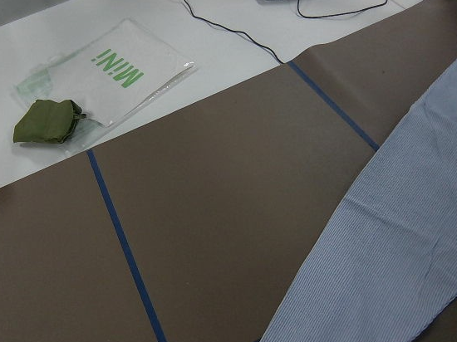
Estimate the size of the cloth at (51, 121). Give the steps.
Actual size ≈ 12.3 cm
Edges: (19, 121), (77, 121)
Size in the image = 77 − 19 = 58 px
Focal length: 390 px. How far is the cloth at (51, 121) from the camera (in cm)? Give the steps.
Depth = focal length × actual size / size in the image = 390 × 12.3 / 58 = 82.7 cm
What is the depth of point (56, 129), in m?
0.790
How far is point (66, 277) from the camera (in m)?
0.533
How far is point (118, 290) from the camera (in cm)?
51.4
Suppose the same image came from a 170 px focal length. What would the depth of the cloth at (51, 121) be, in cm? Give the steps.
Depth = focal length × actual size / size in the image = 170 × 12.3 / 58 = 36.1 cm
